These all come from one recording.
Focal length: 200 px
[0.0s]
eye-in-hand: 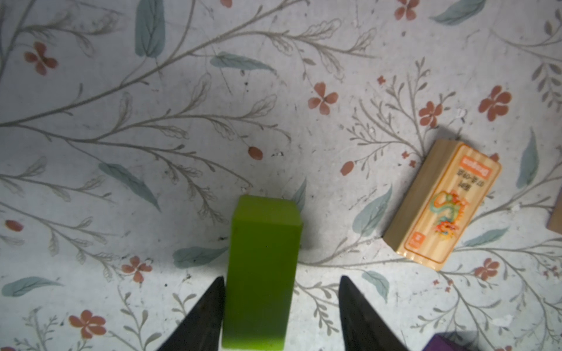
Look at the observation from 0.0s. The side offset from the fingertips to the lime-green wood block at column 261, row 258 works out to 0.8cm left.
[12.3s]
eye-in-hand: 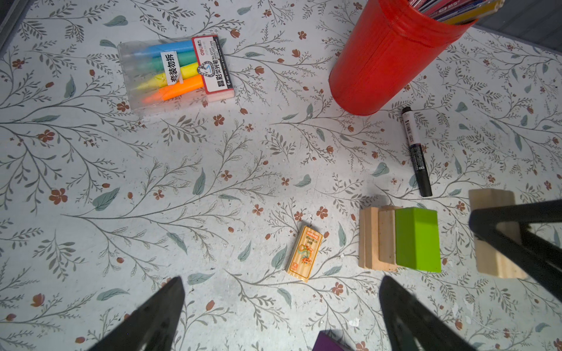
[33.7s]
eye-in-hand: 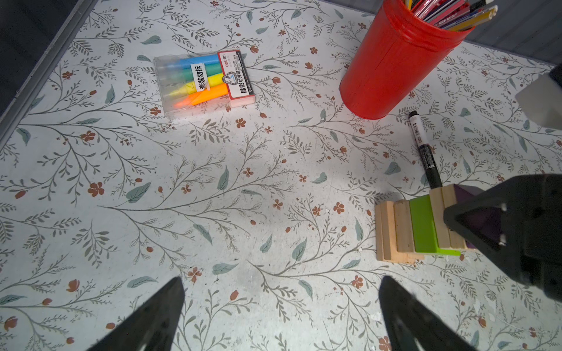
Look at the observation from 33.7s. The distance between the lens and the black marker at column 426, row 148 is 34.2cm.
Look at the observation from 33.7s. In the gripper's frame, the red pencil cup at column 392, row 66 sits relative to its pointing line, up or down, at 9.1cm up.
